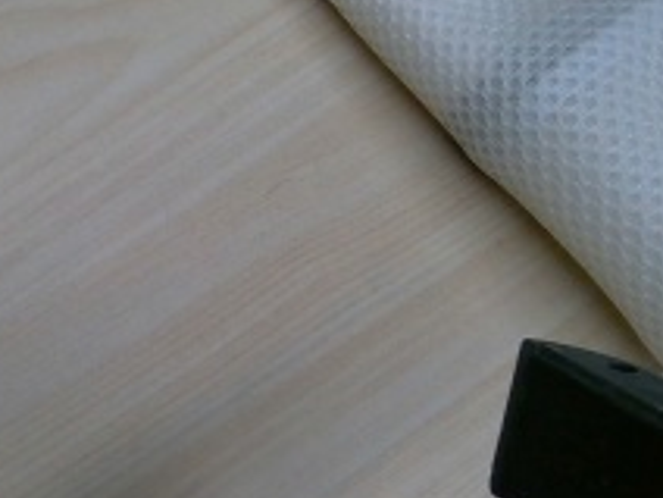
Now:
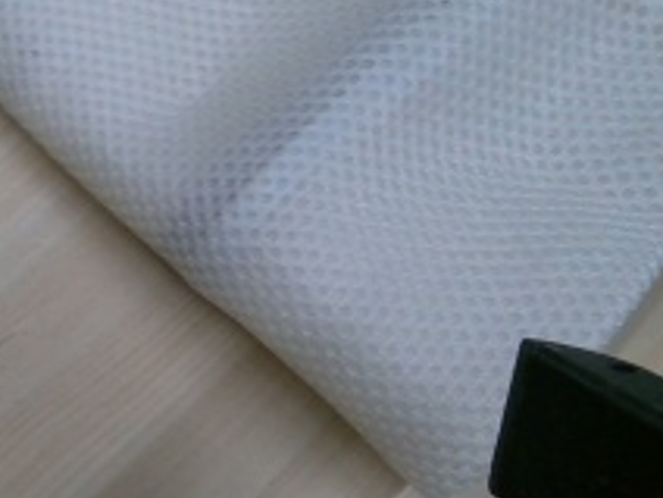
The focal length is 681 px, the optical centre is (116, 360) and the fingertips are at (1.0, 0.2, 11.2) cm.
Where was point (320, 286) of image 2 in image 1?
[618, 168]
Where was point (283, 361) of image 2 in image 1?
[559, 242]
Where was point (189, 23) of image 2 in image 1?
out of view
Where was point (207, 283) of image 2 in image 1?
[491, 162]
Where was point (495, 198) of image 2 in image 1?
out of view
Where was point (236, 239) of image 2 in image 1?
[530, 122]
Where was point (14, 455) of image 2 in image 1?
[283, 285]
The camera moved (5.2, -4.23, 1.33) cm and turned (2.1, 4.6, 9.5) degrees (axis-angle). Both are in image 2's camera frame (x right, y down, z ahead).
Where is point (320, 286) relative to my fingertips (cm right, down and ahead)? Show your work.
Same point in image 1: (618, 168)
Lens distortion: small
Corrected for the turn = (618, 168) rotated by (-2.1, -4.6, -9.5) degrees = (500, 133)
Shift in x = 500 - 320 = 180 px
Pixels from centre = 500 - 116 = 384 px
Depth = (focal length · move right - pixels from centre · move ahead) / shift = (681 · 5.2 - 384 · 1.33) / 180 = (3541.2 - 510.72) / 180 = 3030.48 / 180 = 16.8 cm
Right of the camera = (x - centre x) · depth / focal length = (320 - 116) · 16.8 / 681 = 5.0 cm
Down from the camera = (y - centre y) · depth / focal length = (286 - 360) · 16.8 / 681 = -1.8 cm
Offset = (right, down, depth) - fingertips = (5.0, -1.8, 16.8) - (1.0, 0.2, 11.2) = (4.0, -2.0, 5.6) cm
Would closing now pinch that exact spot? no
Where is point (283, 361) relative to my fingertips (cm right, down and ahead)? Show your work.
Same point in image 1: (559, 242)
Lens distortion: small
Corrected for the turn = (559, 242) rotated by (-2.1, -4.6, -9.5) degrees = (461, 209)
Shift in x = 461 - 283 = 178 px
Pixels from centre = 461 - 116 = 345 px
Depth = (focal length · move right - pixels from centre · move ahead) / shift = (681 · 5.2 - 345 · 1.33) / 178 = (3541.2 - 458.85) / 178 = 3082.35 / 178 = 17.3 cm
Right of the camera = (x - centre x) · depth / focal length = (283 - 116) · 17.3 / 681 = 4.2 cm
Down from the camera = (y - centre y) · depth / focal length = (361 - 360) · 17.3 / 681 = 0.0 cm
Offset = (right, down, depth) - fingertips = (4.2, 0.0, 17.3) - (1.0, 0.2, 11.2) = (3.2, -0.2, 6.1) cm
Would closing now pinch that exact spot? no
